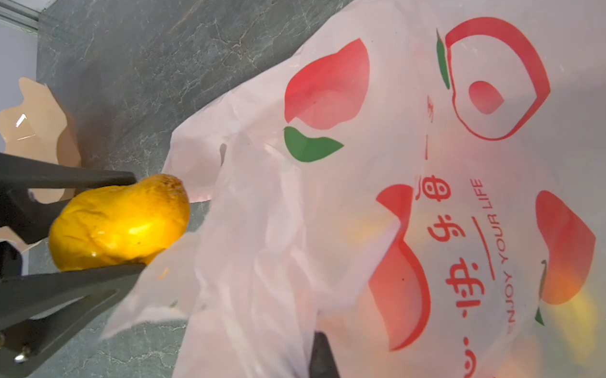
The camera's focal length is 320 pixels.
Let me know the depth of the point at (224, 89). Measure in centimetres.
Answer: roughly 35.6cm
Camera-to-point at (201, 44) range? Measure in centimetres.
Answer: roughly 37.9cm
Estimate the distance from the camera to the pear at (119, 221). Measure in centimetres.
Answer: roughly 16.3cm
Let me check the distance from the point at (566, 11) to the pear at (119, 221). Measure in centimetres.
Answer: roughly 28.5cm
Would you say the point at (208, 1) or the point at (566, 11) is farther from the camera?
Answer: the point at (208, 1)
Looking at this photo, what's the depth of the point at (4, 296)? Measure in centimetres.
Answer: roughly 13.2cm
